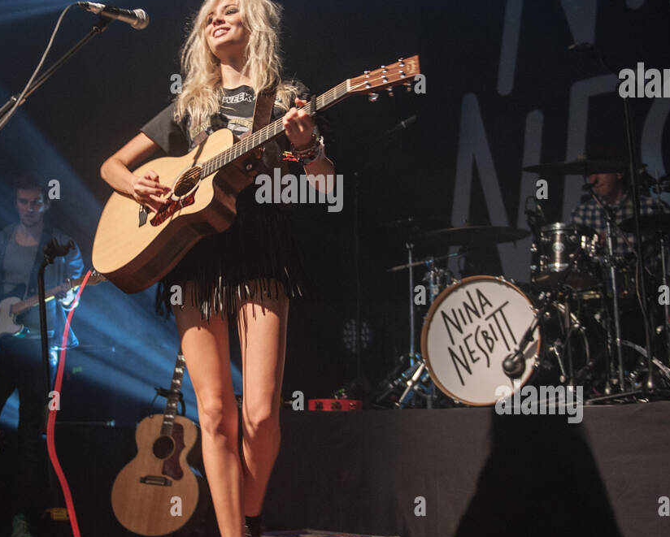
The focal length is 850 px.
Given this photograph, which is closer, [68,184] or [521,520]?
[521,520]

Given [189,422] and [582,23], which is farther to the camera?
[582,23]

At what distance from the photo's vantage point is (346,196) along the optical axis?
7.01m

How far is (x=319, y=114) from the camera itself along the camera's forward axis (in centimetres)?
272

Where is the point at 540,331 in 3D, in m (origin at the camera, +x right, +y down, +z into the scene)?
(1.13, 0.35, 4.78)

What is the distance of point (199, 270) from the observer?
9.33 feet

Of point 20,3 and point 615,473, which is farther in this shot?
point 20,3

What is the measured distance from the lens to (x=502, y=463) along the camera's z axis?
3.48 meters

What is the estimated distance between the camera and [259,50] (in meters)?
3.05

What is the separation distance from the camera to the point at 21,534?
4.78 metres

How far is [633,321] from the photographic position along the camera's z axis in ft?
19.4

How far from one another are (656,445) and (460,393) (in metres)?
1.68

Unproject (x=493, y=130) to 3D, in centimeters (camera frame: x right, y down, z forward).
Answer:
(131, -115, 709)

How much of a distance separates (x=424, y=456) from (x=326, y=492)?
62 cm

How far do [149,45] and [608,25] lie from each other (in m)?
3.60

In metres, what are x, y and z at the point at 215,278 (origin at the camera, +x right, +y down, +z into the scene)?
(-0.40, 0.03, 2.82)

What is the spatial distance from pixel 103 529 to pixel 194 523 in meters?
0.72

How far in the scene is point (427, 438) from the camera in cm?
377

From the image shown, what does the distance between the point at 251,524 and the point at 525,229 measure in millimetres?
3898

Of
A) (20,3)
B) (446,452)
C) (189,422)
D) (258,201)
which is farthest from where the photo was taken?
(20,3)

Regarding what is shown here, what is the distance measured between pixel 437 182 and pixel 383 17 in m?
1.47

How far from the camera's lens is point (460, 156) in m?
7.22

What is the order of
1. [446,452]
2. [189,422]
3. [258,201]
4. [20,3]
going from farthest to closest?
[20,3], [189,422], [446,452], [258,201]
